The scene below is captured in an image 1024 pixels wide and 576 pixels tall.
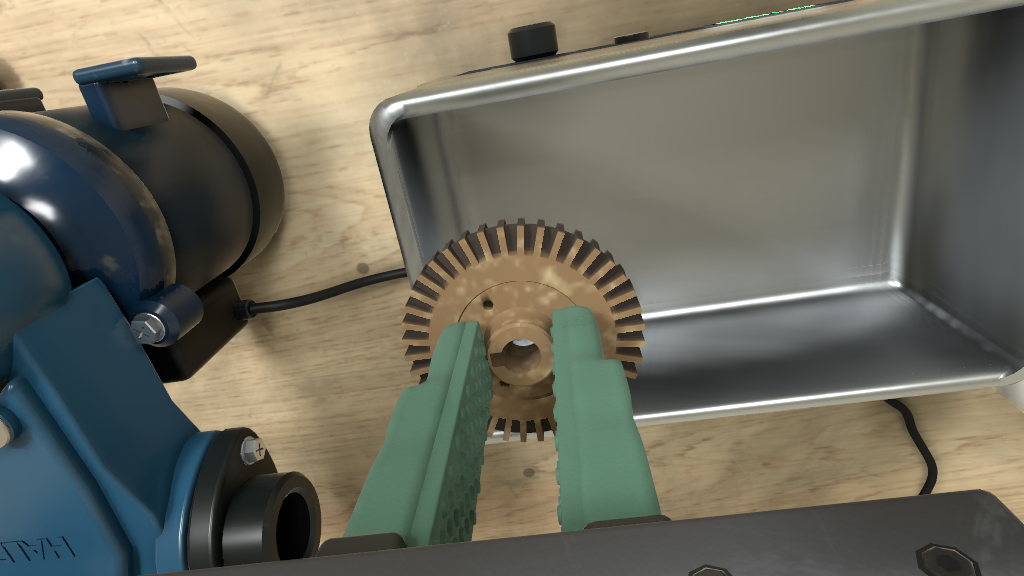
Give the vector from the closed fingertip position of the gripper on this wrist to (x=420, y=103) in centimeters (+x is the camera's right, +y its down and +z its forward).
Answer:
(-3.4, -7.9, 4.2)

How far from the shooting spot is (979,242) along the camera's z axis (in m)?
0.24

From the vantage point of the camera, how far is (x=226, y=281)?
33.8 centimetres

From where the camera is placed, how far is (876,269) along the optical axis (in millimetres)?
296

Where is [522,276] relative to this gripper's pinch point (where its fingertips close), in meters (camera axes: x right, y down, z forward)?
(0.000, -0.019, -0.005)

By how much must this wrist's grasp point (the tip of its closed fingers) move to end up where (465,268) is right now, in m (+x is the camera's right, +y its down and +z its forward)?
(-0.015, -0.021, -0.004)

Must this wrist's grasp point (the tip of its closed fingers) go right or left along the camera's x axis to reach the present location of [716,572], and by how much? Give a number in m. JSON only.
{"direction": "right", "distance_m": 0.017}

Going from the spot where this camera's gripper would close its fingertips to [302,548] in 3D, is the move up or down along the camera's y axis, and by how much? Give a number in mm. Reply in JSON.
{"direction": "down", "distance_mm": 104}

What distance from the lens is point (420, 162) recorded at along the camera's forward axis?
236 mm

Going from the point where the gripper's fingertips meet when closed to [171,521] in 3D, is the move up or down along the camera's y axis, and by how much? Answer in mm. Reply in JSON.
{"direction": "down", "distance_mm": 79}

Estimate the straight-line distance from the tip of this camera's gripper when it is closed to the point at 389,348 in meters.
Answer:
0.28

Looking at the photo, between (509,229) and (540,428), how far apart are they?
6.0 cm

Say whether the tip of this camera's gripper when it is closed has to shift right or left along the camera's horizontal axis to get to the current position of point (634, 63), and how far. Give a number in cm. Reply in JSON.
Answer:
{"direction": "right", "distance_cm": 3.7}

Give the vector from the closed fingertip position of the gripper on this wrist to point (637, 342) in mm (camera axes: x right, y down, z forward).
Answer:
(31, -1, 1)

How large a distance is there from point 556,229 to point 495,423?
6.0cm

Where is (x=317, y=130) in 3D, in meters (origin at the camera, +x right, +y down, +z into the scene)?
(-0.123, -0.099, 0.358)

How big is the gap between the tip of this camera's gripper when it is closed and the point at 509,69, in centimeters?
13.7

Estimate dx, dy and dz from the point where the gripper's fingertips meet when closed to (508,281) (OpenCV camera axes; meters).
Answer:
(-0.004, -0.017, -0.004)

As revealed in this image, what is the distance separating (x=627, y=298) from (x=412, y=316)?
5.8cm

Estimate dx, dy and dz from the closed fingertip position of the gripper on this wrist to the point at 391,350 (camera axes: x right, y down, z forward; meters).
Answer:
(-0.091, 0.030, 0.267)
